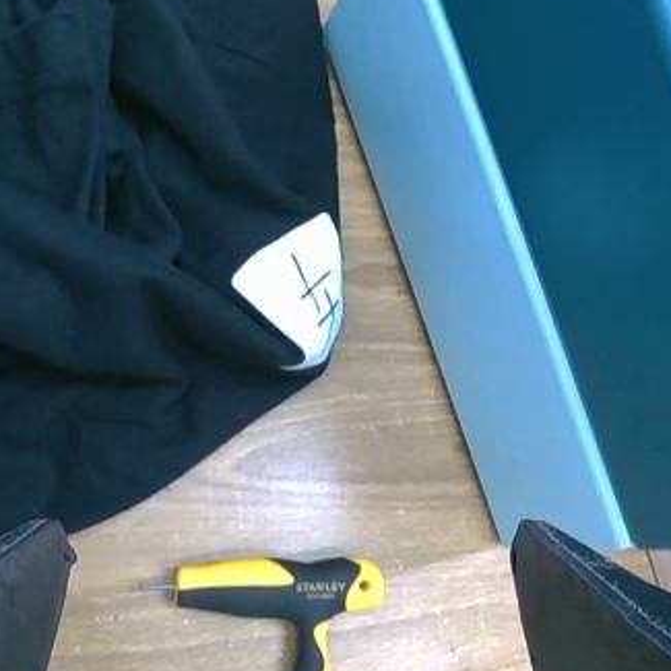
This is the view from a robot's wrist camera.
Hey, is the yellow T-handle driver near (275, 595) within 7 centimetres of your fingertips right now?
No

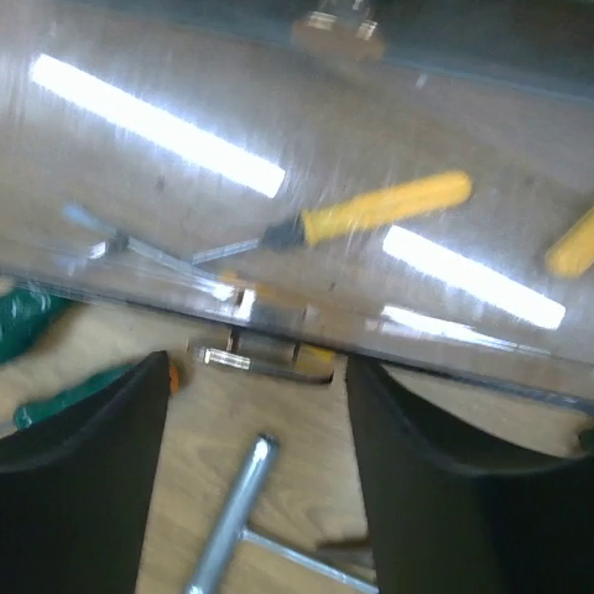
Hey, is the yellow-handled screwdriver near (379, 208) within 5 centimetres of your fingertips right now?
No

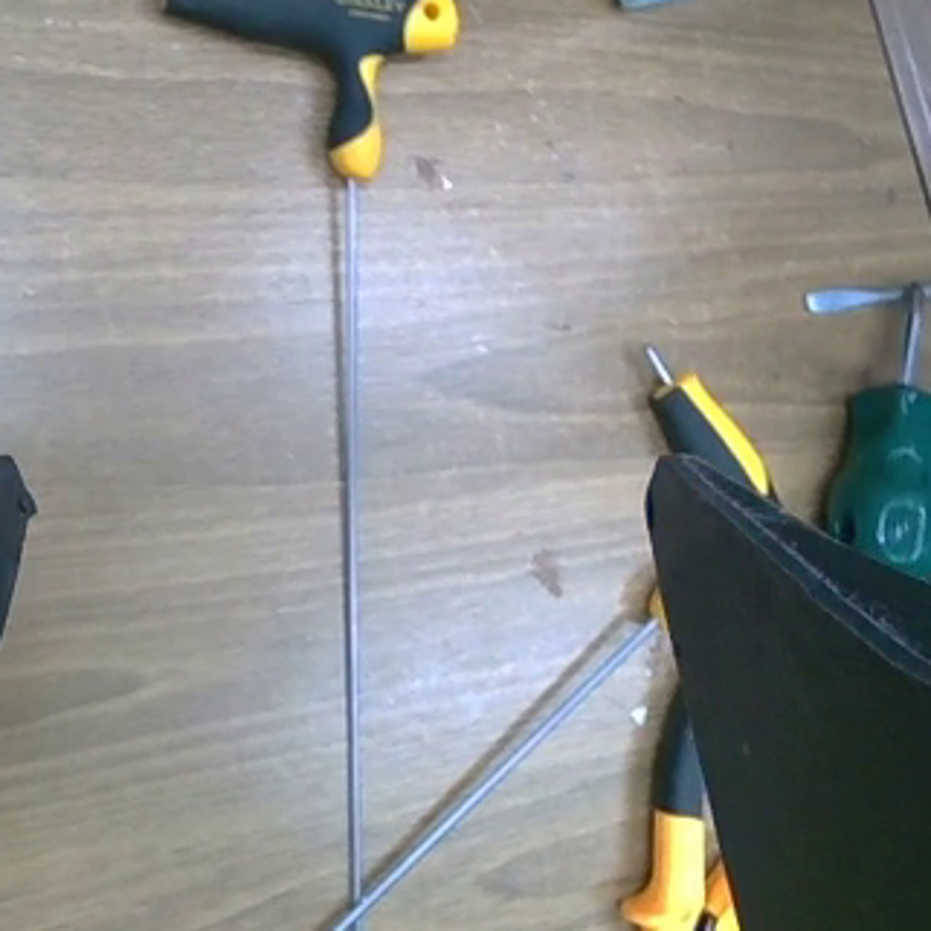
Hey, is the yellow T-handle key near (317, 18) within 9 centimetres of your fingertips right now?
No

